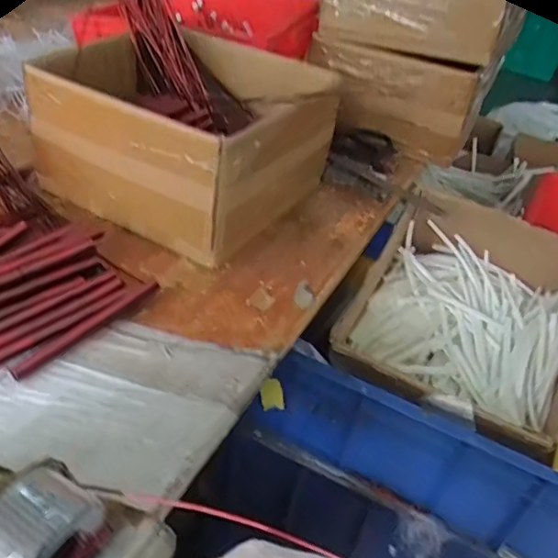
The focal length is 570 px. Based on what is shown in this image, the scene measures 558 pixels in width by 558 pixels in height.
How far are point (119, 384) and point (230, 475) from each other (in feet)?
1.729

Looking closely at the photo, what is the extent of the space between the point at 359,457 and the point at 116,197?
488 millimetres

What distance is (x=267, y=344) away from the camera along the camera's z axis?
2.072ft

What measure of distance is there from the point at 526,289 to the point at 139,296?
2.141ft

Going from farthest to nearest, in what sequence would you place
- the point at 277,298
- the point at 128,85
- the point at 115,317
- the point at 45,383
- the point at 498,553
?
the point at 128,85, the point at 498,553, the point at 277,298, the point at 115,317, the point at 45,383

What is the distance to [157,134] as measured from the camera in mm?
644

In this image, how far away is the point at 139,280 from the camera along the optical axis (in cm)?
68.8

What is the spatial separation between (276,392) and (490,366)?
323 millimetres

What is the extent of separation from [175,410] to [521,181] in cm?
127.4

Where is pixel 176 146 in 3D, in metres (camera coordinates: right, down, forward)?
(-0.115, -0.150, 0.640)

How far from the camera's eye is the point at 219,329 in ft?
2.120

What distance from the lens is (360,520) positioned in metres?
0.931

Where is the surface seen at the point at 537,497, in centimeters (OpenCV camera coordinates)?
(31.3, 26.5, 68.6)

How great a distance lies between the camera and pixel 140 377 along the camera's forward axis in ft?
1.886

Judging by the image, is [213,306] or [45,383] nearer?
[45,383]

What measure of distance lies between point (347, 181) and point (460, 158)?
0.866 metres

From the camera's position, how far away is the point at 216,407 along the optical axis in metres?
0.550

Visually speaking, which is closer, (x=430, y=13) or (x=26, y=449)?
(x=26, y=449)

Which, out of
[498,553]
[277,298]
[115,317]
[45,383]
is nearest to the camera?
[45,383]

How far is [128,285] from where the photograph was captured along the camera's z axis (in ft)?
2.233

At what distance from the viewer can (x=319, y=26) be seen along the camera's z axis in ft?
3.298

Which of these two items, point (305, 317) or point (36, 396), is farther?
point (305, 317)

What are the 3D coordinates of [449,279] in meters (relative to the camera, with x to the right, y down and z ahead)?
(0.281, 0.001, 0.935)
